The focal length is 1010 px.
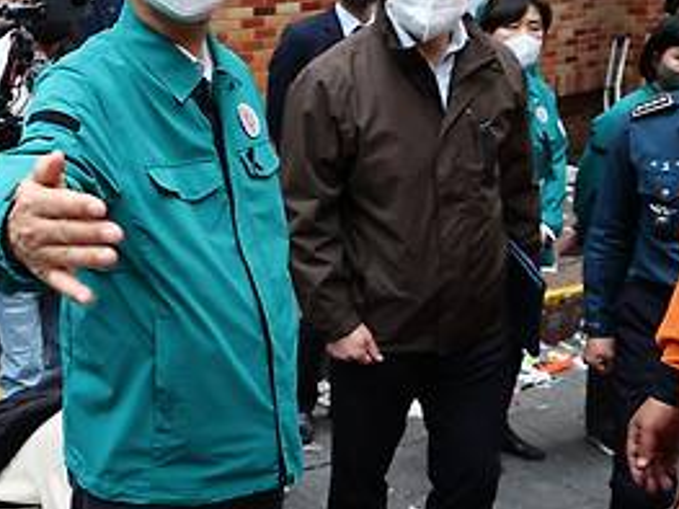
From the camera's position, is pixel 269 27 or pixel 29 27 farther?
pixel 269 27

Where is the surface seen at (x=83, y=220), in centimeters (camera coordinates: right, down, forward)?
(-37, -5, 142)

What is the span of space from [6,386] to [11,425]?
1229mm

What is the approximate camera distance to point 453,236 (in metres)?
2.73

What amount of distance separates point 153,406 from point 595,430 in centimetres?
309

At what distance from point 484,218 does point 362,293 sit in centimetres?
39

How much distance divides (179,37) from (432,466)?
1.51 m

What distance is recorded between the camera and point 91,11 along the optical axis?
4.76m

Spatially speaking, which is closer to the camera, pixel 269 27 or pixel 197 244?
pixel 197 244

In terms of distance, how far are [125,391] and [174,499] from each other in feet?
0.74

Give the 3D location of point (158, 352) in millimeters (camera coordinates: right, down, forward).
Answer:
(-325, 174, 1791)

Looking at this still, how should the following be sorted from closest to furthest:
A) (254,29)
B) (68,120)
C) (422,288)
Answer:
1. (68,120)
2. (422,288)
3. (254,29)

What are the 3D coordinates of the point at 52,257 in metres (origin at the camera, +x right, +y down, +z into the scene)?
(-0.42, 0.00, 1.44)

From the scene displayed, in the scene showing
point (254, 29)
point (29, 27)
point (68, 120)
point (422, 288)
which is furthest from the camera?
point (254, 29)

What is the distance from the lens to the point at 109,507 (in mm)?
1898

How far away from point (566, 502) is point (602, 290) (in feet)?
4.09

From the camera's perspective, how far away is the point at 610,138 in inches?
136

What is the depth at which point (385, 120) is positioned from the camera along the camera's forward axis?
267 centimetres

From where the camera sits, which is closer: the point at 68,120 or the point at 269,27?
the point at 68,120

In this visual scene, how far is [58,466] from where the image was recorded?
2.68 metres

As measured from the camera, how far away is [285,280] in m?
2.06

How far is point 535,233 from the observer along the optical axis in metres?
3.04

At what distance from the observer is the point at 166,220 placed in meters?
1.78
